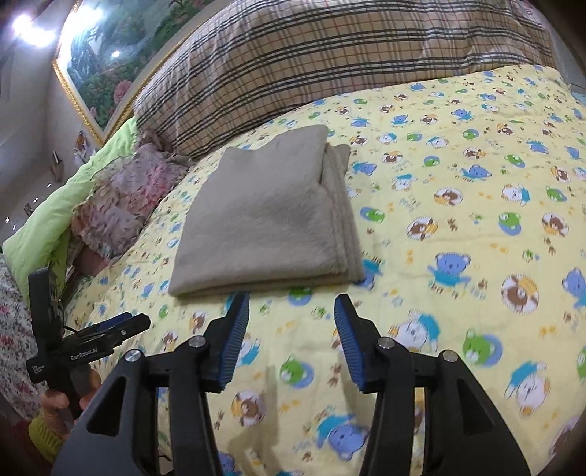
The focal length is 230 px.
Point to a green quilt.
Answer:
(40, 227)

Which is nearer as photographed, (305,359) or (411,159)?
(305,359)

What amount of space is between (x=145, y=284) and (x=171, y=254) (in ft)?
0.259

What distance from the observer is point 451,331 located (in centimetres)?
11.0

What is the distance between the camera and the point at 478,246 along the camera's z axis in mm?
131

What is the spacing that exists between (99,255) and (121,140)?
1.465 feet

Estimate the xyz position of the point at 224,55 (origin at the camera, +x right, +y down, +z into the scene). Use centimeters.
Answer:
(-16.2, -45.5, 39.4)

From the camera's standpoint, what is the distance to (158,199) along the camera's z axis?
60.8cm

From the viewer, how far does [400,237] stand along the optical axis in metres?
0.195

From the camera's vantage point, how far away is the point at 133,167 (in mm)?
579

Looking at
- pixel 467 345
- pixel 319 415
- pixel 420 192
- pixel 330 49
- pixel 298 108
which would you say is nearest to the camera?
pixel 467 345

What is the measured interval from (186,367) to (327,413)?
10.8 centimetres

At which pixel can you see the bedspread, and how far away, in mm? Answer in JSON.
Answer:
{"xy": [458, 238], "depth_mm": 150}

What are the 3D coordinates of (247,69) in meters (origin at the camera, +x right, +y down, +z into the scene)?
(-0.106, -0.422, 0.426)

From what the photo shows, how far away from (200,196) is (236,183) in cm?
6.6

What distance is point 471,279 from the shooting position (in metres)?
0.120

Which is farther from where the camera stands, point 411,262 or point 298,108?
point 298,108

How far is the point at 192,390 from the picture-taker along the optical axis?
5.3 cm

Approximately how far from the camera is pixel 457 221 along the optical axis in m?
0.161
